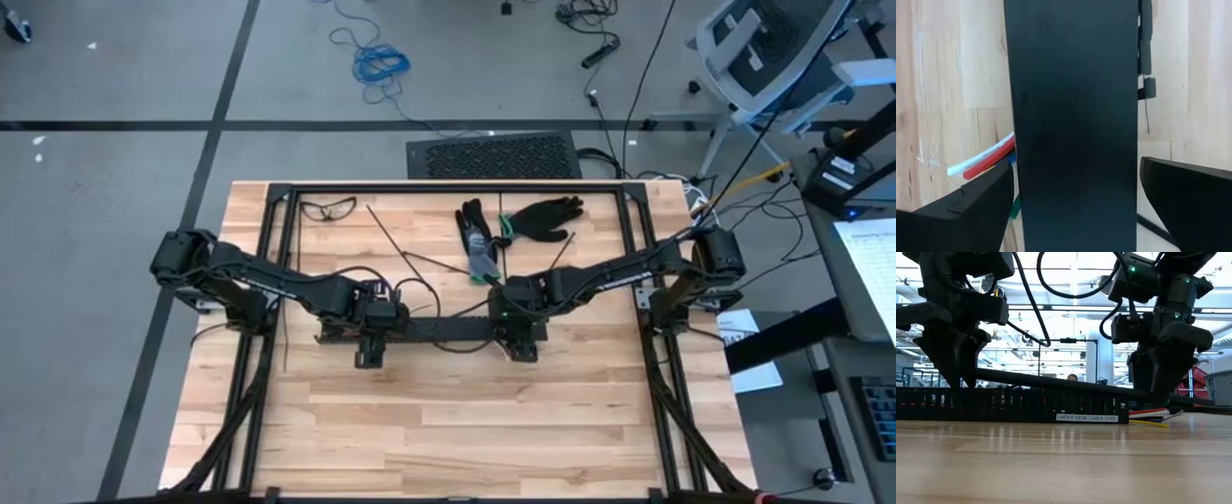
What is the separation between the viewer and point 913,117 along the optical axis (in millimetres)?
137

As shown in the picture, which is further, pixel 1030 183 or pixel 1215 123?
pixel 1215 123

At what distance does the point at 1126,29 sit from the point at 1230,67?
0.275 ft

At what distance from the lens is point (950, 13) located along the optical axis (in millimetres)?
135

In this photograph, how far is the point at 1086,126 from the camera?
9.3 centimetres

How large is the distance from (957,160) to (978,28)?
0.082m

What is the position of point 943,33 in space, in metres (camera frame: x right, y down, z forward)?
(-0.074, -0.056, 0.135)

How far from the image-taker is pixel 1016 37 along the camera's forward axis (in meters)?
0.087

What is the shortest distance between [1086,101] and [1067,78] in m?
0.012

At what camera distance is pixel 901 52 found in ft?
0.446

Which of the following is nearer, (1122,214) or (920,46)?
(1122,214)

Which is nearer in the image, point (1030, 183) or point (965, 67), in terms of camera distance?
point (1030, 183)

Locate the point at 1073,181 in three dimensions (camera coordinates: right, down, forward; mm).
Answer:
(4, 23, 96)

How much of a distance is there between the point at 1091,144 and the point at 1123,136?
0.045 feet

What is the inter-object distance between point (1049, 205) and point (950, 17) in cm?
12.4

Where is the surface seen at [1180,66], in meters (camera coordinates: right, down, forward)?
(0.068, -0.035, 0.134)

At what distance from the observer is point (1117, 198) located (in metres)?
0.098

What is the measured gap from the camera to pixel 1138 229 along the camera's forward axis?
0.452 feet

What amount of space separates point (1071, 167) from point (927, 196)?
10.4 centimetres

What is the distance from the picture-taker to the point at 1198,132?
135 millimetres

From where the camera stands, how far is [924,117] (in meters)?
0.137
